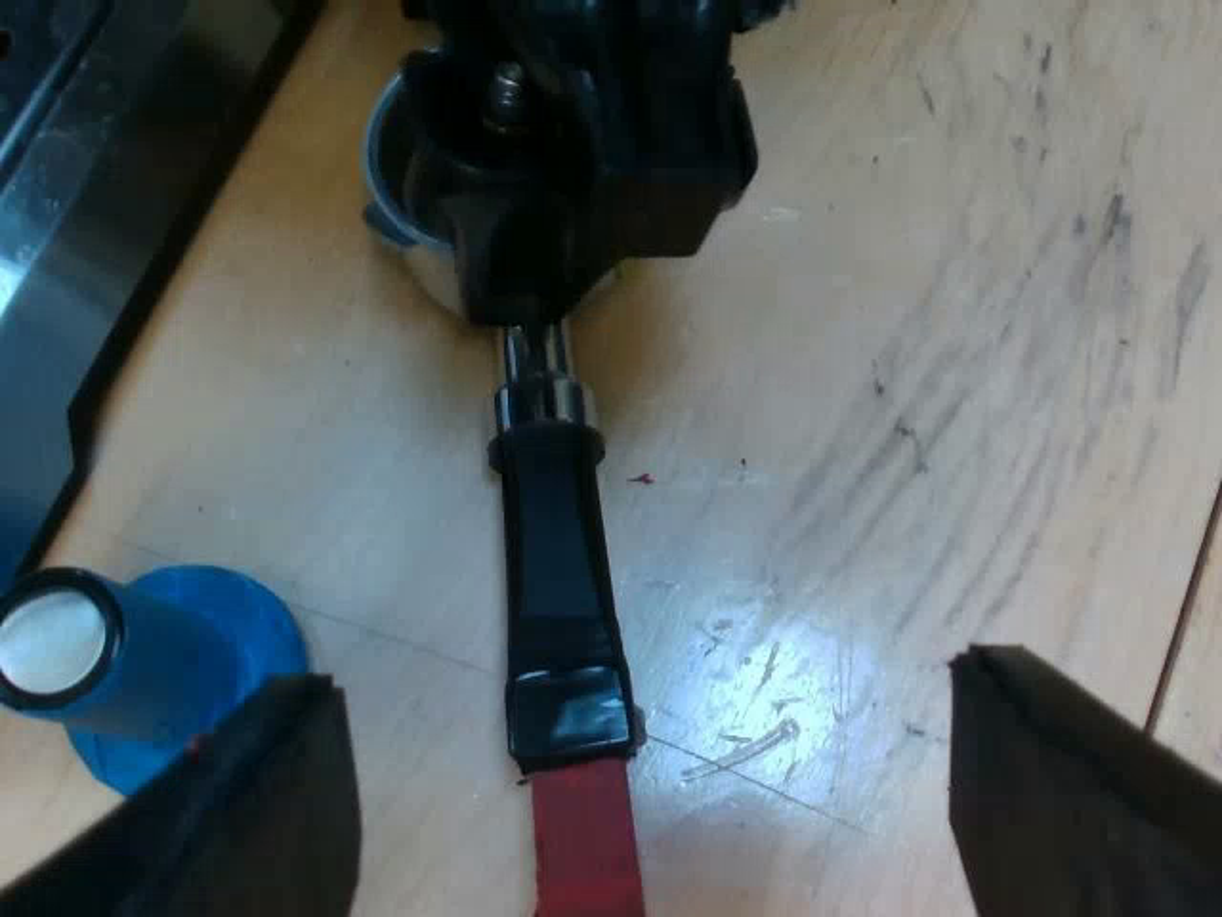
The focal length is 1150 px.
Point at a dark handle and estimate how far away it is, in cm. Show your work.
Pixel: (566, 692)
Endpoints: (543, 422), (574, 759)
Span in pixels = √((574 − 543)² + (759 − 422)²) = 338 px
True span ≈ 7.1 cm
Depth = focal length × true span ÷ span in pixels = 1150 × 7.1 ÷ 338 = 24.2 cm
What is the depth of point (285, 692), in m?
0.107
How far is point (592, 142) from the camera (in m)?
0.165
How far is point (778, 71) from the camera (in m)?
0.298
